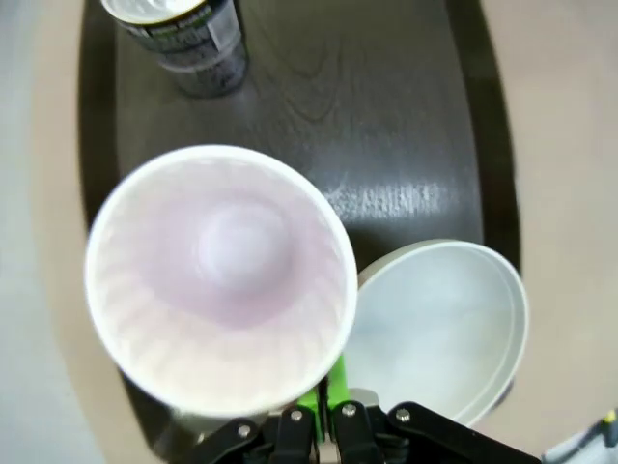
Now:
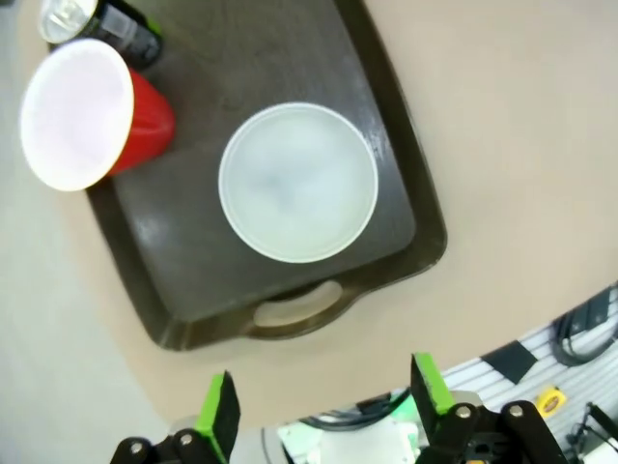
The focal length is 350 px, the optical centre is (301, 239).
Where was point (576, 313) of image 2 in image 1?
hidden
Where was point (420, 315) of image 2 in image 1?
hidden
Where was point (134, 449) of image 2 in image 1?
on the gripper
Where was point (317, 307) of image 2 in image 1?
hidden
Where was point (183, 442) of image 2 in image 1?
on the gripper
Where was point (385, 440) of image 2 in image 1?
out of view
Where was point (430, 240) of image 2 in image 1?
hidden
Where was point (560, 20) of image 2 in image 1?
out of view
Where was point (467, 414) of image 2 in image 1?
on the gripper
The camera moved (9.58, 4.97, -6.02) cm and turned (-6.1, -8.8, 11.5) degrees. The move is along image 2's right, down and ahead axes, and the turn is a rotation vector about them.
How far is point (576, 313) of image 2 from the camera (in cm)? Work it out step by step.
Match in image 1: hidden, so can't triangulate
Depth ≈ 45.2 cm
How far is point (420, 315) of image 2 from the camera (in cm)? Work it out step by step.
Match in image 1: hidden, so can't triangulate
Depth ≈ 33.8 cm
